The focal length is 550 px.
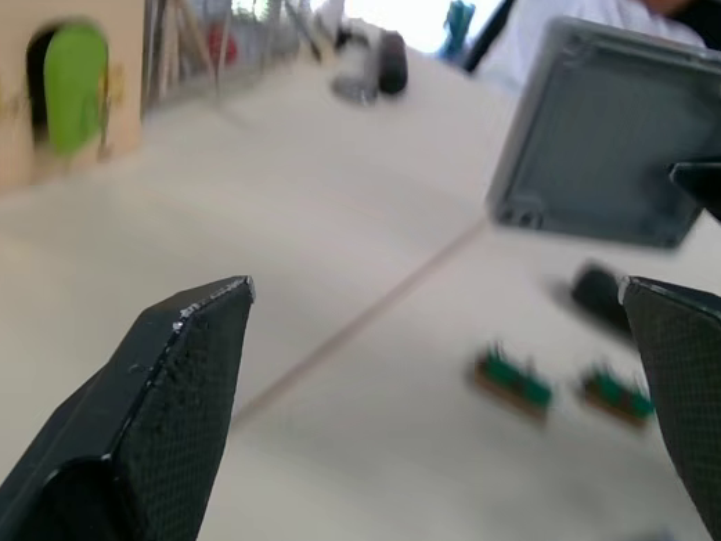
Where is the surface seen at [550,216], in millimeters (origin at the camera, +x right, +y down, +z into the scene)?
(65, -19, 183)

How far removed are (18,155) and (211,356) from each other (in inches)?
11.75

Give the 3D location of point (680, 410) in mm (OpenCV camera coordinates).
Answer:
(49, 21, 81)

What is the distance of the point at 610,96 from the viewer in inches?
6.26

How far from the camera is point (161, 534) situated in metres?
0.07

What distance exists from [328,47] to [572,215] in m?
0.48

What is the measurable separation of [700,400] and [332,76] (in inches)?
23.15

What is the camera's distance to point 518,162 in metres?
0.17

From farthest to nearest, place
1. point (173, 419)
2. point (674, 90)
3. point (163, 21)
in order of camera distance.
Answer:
point (163, 21), point (674, 90), point (173, 419)

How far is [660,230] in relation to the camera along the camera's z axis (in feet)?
0.61

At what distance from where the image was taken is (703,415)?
0.07 m

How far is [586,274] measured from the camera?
397 mm

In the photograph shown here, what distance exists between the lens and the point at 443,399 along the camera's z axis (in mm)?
298

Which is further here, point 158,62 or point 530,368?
point 158,62

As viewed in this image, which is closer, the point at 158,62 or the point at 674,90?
the point at 674,90

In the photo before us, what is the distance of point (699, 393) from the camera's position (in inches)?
2.99

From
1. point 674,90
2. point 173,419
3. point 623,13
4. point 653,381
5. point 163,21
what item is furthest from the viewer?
point 623,13

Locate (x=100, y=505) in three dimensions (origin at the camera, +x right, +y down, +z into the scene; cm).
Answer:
(-2.8, 2.5, 6.0)

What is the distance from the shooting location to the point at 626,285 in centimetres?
10.1

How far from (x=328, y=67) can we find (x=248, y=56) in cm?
14.6

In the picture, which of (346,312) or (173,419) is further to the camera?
(346,312)

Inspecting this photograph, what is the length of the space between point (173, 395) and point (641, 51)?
154 mm
